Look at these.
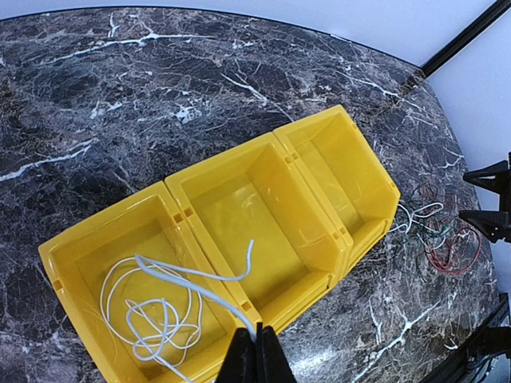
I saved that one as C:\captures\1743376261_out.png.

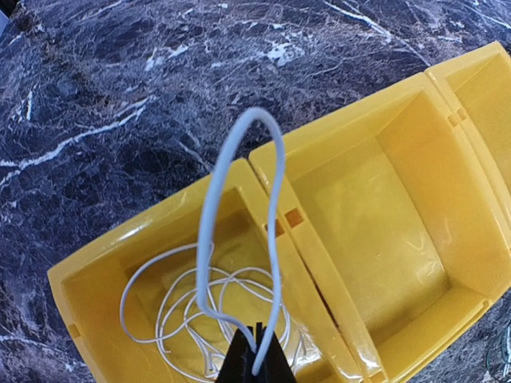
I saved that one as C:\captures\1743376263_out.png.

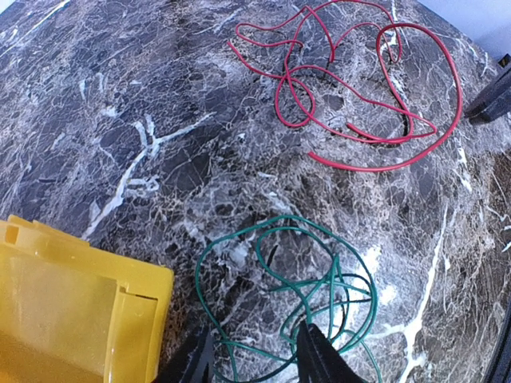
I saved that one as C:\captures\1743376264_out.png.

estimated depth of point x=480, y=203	18.4 cm.
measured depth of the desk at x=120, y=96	18.3 cm.
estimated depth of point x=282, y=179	17.4 cm.
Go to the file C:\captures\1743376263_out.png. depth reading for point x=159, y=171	20.3 cm.
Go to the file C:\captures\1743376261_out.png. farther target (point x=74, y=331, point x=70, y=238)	Point x=74, y=331.
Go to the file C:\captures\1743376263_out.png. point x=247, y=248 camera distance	18.7 cm.
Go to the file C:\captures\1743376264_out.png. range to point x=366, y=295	15.5 cm.
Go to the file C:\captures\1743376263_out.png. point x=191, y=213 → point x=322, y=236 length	10.6 cm.
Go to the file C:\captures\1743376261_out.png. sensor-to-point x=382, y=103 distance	49.9 cm.
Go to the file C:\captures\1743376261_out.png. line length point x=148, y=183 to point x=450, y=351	58.0 cm.
